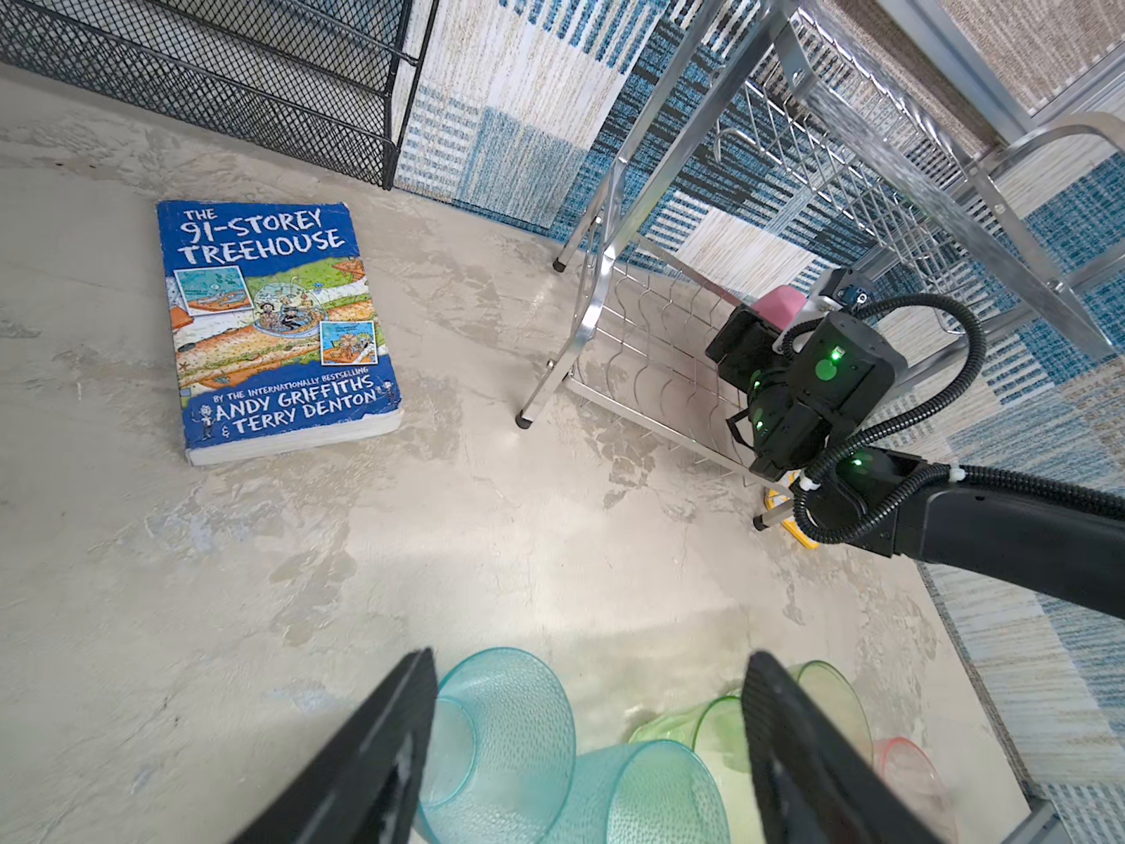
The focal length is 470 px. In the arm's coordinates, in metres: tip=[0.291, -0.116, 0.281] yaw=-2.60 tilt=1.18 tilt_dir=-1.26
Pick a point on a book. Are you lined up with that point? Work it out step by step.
Book: at (284, 371)
Where the gripper would land, going straight down: (359, 758)
Gap right in the picture ≈ -0.112 m
Gap up in the picture ≈ 0.207 m
Picture right, in the arm's axes = (cos(yaw), sin(yaw)) = (cos(-2.60), sin(-2.60)) = (-0.857, -0.516)
Picture up, in the arm's axes = (-sin(yaw), cos(yaw)) = (0.516, -0.857)
Move = gap right × picture right + gap up × picture up = -0.112 × (-0.857, -0.516) + 0.207 × (0.516, -0.857) = (0.203, -0.120) m
New position = tip + move = (0.291, -0.116) + (0.203, -0.120) = (0.494, -0.236) m
Length of the move = √(0.203² + (-0.120)²) = 0.236 m
Lined up (within 0.02 m)? 0.236 ≥ 0.02, so no
